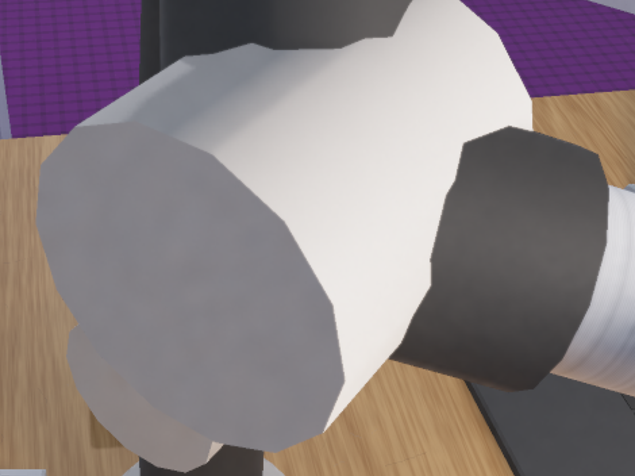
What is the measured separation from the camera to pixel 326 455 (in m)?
0.729

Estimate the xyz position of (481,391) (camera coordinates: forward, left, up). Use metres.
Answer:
(0.765, -0.113, -0.106)

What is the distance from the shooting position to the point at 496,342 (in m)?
0.268

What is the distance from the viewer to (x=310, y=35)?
25.6cm

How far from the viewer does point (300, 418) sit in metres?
0.251

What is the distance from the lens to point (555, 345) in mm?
269

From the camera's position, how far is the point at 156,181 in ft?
0.772

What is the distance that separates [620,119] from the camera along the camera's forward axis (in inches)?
41.97

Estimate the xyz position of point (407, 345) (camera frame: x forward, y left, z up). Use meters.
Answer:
(0.273, -0.022, -0.026)

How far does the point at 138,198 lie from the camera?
242 millimetres

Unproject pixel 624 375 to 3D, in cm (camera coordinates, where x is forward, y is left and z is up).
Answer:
(28.6, -7.9, -3.5)

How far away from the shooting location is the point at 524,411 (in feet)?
2.470
